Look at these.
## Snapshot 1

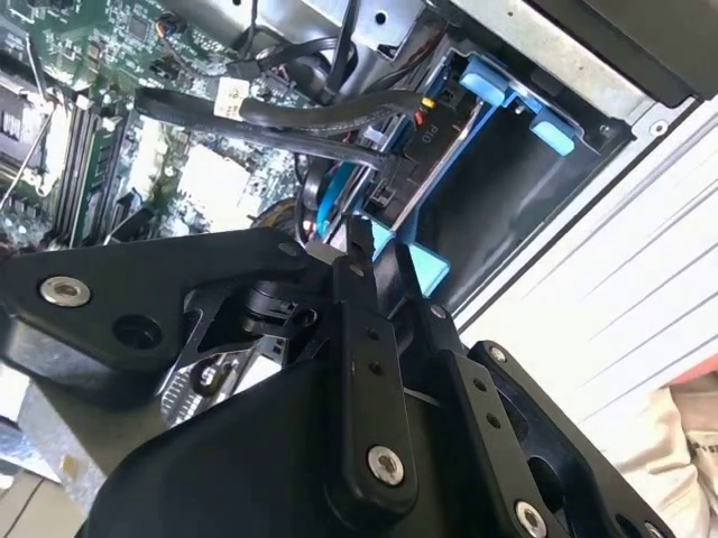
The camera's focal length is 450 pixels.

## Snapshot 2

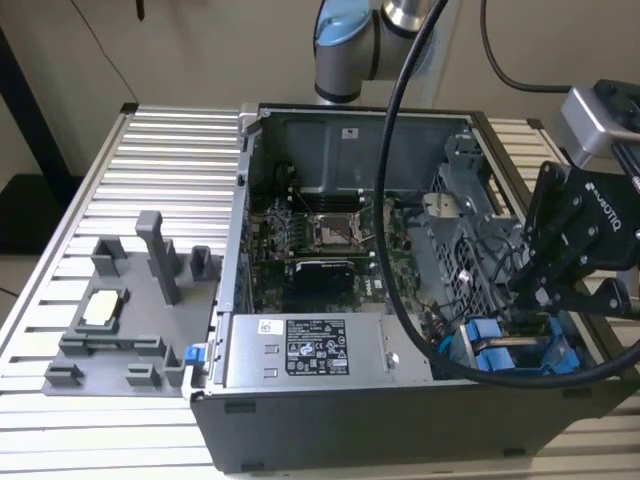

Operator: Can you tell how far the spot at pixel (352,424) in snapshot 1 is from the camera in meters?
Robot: roughly 0.068 meters
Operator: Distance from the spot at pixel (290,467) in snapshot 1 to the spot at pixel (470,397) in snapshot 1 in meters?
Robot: roughly 0.037 meters
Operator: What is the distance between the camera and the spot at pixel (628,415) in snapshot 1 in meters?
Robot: roughly 0.525 meters
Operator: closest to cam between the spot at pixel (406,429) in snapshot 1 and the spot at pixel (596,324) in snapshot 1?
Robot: the spot at pixel (406,429) in snapshot 1
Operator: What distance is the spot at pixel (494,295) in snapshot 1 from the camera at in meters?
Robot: roughly 0.191 meters
